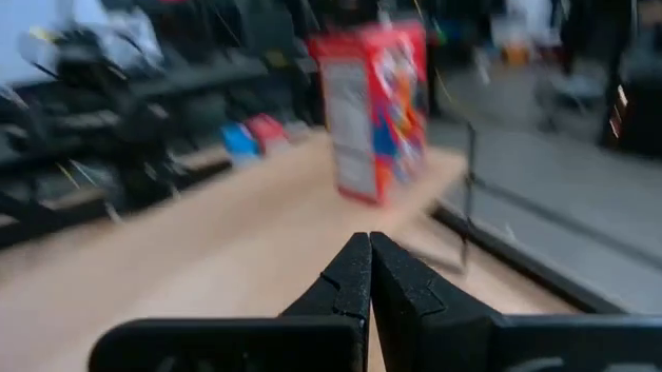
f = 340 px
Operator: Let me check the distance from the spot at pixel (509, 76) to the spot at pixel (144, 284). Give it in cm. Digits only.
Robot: 487.9
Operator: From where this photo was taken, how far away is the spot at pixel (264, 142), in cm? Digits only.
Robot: 55.6
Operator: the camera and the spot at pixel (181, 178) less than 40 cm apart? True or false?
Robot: False.
